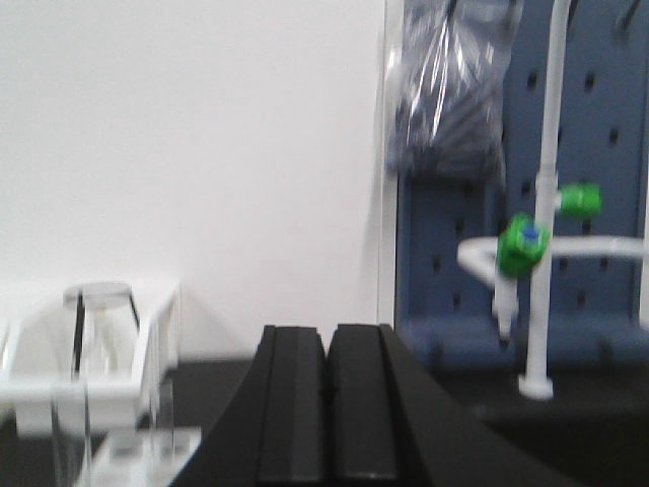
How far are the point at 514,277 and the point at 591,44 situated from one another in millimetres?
486

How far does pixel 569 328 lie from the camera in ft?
2.546

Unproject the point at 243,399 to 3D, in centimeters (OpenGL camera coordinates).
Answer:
(-1.4, -3.0, -8.7)

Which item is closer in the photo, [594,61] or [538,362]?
[538,362]

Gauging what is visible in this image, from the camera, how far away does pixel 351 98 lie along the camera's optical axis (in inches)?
30.40

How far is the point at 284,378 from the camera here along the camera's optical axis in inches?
3.64

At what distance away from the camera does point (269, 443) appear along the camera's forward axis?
2.94 inches

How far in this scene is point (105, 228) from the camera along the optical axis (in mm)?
760

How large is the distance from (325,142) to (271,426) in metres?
0.716

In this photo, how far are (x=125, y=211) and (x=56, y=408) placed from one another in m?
0.524

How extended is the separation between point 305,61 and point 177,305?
41.8 centimetres

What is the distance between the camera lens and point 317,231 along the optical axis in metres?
0.790

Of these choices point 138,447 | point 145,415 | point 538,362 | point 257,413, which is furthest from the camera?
point 538,362

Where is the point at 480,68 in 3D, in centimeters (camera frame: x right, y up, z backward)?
(22.3, 22.7, -72.2)

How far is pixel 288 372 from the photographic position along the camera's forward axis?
0.309ft

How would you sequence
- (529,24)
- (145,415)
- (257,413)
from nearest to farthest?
1. (257,413)
2. (145,415)
3. (529,24)

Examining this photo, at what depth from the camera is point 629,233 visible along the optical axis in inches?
31.93

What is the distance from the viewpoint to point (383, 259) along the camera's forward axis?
0.794 m

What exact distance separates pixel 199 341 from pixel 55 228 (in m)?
0.273

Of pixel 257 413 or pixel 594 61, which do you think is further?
pixel 594 61

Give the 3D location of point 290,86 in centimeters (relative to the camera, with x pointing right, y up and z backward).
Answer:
(-5.0, 21.3, -76.1)

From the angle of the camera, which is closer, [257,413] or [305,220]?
[257,413]

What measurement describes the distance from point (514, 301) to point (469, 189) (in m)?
0.303
